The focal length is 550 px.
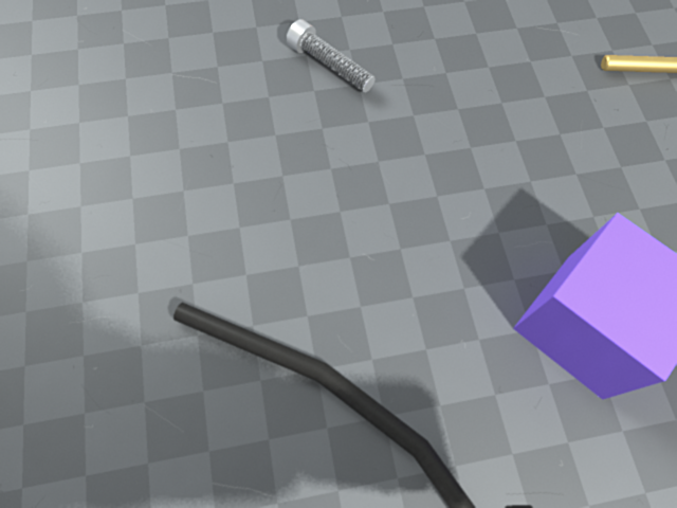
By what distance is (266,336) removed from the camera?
0.196 meters

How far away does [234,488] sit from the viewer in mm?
177

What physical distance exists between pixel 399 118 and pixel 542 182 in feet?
0.210

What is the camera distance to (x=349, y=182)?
0.724 feet

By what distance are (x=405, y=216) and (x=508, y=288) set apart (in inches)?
1.85

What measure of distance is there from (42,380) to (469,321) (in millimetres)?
149

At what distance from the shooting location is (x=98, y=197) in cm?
21.5

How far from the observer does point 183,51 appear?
0.799 ft

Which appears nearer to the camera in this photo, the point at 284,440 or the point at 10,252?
the point at 284,440

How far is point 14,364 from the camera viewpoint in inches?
7.46

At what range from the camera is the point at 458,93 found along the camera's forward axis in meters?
0.239

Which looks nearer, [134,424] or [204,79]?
[134,424]

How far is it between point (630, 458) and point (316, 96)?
0.180 metres

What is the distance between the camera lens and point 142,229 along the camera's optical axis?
21.0cm

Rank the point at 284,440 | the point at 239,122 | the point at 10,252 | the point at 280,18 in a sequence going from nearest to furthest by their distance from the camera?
the point at 284,440 → the point at 10,252 → the point at 239,122 → the point at 280,18

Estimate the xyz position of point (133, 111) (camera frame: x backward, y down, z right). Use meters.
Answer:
(-0.230, -0.059, -0.085)

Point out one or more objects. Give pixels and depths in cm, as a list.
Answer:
- bolt (327, 55): 23.4 cm
- block (610, 311): 16.4 cm

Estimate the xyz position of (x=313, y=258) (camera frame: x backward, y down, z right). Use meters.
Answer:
(-0.208, 0.002, -0.009)
